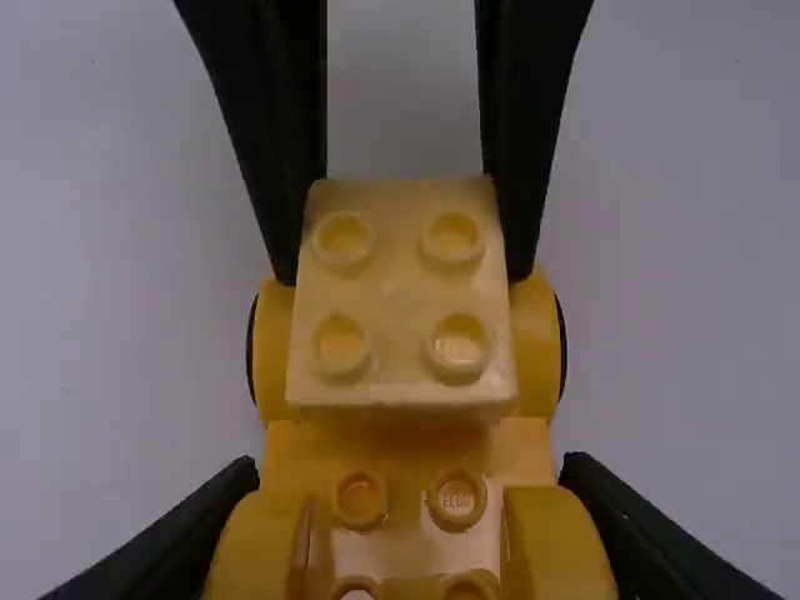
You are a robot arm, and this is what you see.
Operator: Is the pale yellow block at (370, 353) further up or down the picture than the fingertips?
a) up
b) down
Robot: a
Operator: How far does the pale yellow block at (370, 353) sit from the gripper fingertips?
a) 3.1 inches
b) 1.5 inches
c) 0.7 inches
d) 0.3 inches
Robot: b
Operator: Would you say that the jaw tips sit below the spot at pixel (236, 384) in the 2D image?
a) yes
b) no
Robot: a
